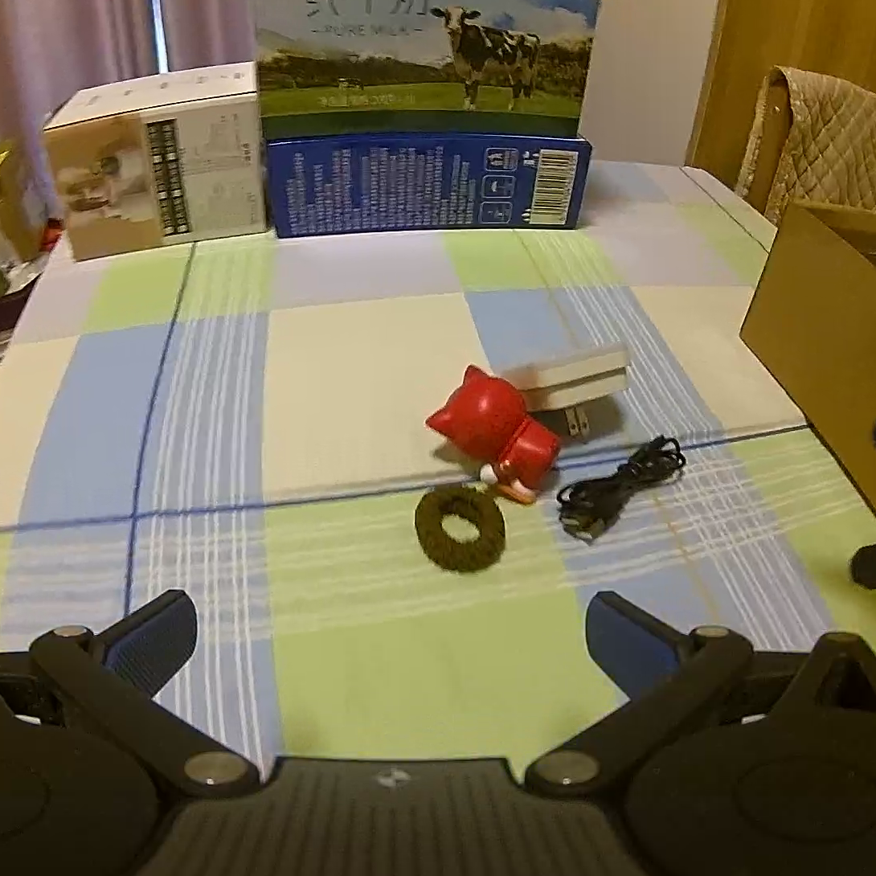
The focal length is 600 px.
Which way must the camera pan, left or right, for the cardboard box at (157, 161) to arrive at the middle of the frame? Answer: Left.
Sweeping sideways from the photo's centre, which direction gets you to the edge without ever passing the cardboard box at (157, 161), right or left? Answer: Right.
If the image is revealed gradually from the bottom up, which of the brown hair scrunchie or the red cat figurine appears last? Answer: The red cat figurine.
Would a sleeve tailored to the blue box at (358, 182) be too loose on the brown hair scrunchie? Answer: Yes.
